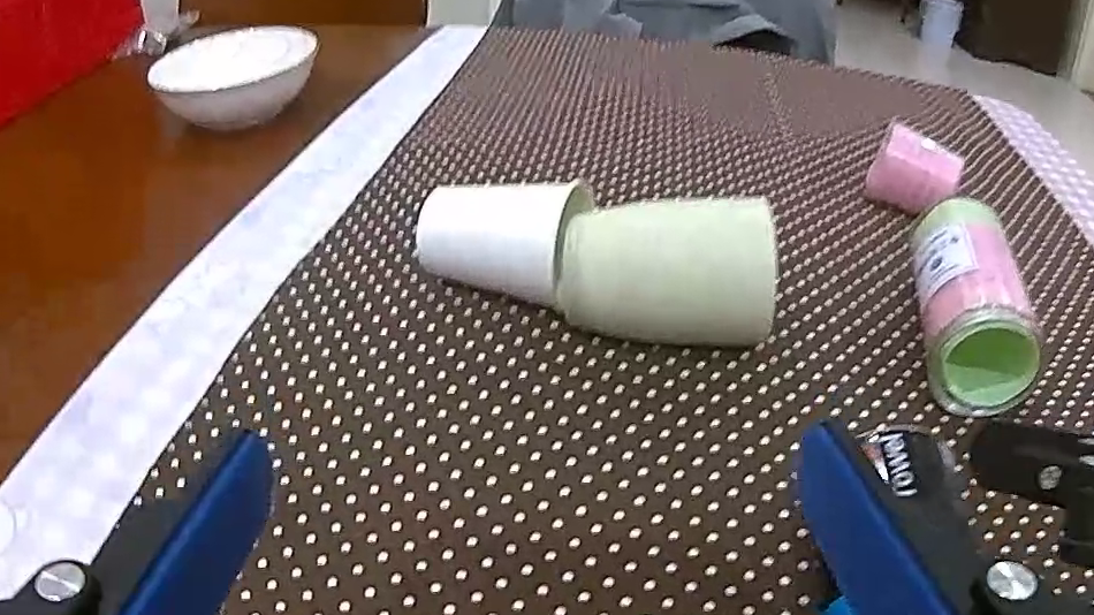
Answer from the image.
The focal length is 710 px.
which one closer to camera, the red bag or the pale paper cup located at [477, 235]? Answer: the pale paper cup
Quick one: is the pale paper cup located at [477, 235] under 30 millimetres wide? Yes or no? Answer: no
